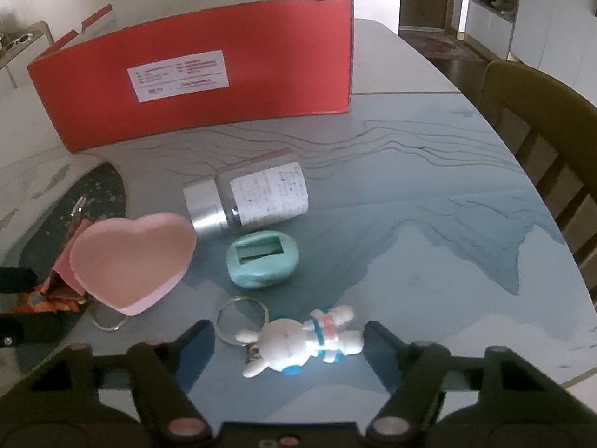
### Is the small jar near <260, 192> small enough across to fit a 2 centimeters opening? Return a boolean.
false

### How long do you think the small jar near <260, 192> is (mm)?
about 63 millimeters

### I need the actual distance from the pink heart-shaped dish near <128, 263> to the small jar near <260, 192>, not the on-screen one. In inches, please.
about 3.1 inches

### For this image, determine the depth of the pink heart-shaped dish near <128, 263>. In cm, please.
about 16.7 centimeters

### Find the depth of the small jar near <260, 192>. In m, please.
about 0.178 meters

